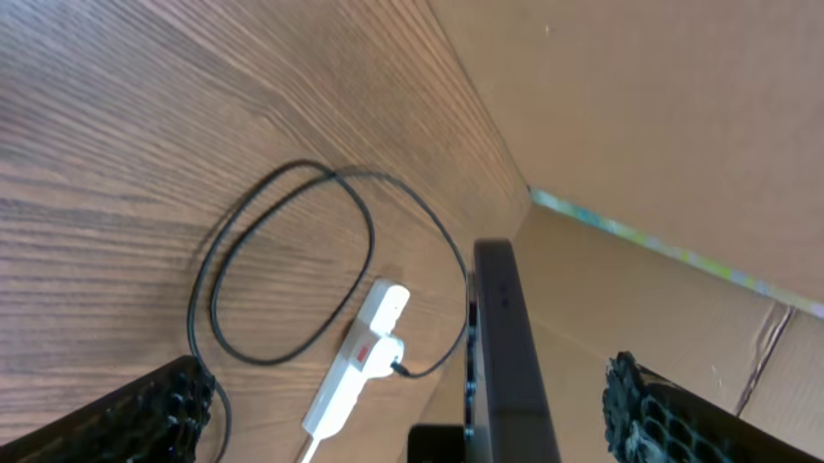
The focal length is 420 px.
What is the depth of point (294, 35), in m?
0.290
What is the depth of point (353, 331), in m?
0.494
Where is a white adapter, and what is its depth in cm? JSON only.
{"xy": [370, 351], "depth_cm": 46.5}
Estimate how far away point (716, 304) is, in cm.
67.4
